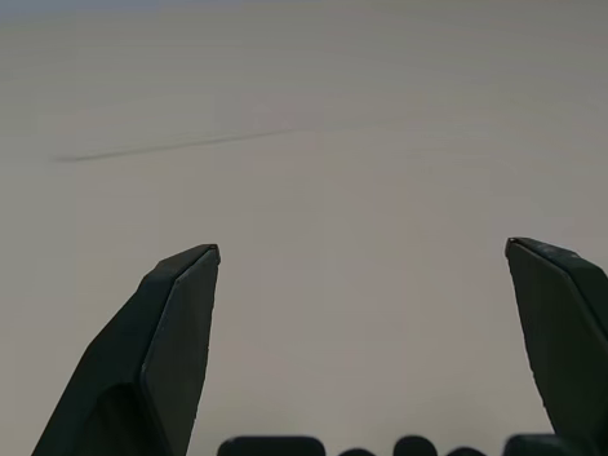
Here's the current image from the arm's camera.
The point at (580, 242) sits 29.6 centimetres from the camera.
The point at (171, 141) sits 43.6 centimetres from the camera.
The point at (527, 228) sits 31.0 centimetres from the camera.
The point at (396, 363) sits 22.5 centimetres from the camera.
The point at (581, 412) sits 8.6 centimetres from the camera.
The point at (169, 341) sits 9.3 centimetres from the camera.
